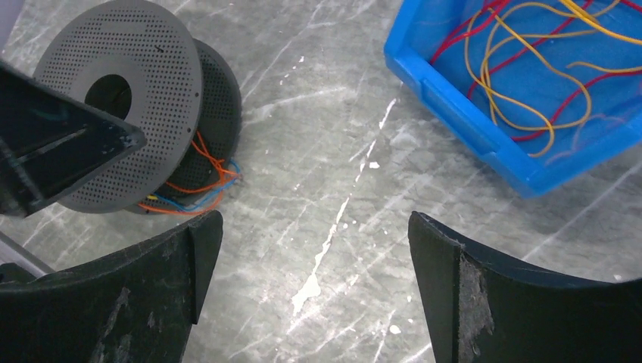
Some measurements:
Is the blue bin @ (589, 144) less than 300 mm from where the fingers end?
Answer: yes
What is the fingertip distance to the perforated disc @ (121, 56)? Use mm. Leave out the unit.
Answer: 265
